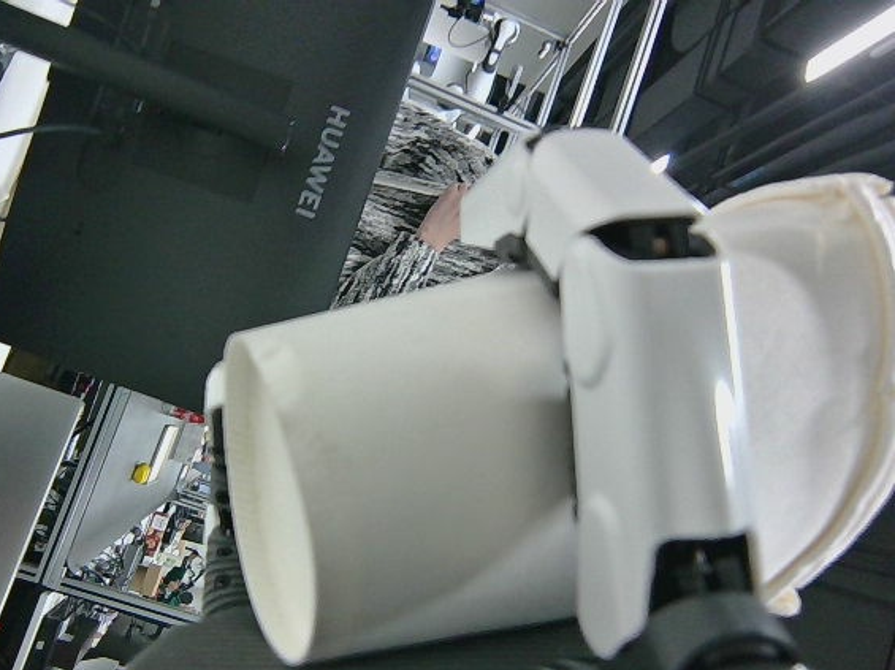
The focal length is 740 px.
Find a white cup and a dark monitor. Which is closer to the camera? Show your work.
White cup: pixel (396, 426), depth ≈ 9.4 cm
Dark monitor: pixel (160, 236), depth ≈ 69.0 cm
Depths: 9.4 < 69.0
Closer to the camera: white cup
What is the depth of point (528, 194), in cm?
10.6
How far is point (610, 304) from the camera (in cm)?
8.2
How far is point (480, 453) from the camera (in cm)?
9.4
